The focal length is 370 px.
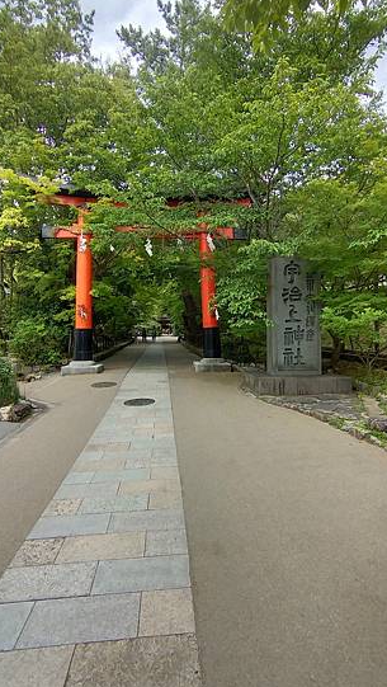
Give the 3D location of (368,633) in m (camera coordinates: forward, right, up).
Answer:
(1.97, 0.91, -1.50)

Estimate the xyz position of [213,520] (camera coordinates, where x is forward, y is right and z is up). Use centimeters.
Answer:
(314, 17, -148)

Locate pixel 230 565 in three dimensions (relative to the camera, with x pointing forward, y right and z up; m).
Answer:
(2.54, 0.25, -1.50)

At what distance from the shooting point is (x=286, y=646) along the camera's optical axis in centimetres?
188

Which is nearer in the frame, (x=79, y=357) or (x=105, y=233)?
(x=105, y=233)

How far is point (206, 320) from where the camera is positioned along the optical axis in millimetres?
12840

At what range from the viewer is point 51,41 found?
1431 cm

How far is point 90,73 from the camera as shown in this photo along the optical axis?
1437cm

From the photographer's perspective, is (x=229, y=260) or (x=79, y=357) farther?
(x=79, y=357)

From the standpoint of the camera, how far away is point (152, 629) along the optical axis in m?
1.98

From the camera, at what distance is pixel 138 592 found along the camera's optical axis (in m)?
2.26

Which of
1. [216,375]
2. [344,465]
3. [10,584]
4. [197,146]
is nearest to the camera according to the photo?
[10,584]

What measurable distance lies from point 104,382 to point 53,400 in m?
2.54

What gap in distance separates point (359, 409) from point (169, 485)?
413cm

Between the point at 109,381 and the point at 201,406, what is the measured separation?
14.6 ft

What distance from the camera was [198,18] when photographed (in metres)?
13.4

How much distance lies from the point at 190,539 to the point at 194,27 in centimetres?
1570

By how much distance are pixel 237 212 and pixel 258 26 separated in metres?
6.50

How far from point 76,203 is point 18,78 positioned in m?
6.31

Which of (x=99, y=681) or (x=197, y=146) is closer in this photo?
(x=99, y=681)

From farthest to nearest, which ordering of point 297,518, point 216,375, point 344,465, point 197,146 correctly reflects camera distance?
1. point 216,375
2. point 197,146
3. point 344,465
4. point 297,518

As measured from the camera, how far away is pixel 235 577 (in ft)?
7.95

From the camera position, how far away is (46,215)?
1358 centimetres
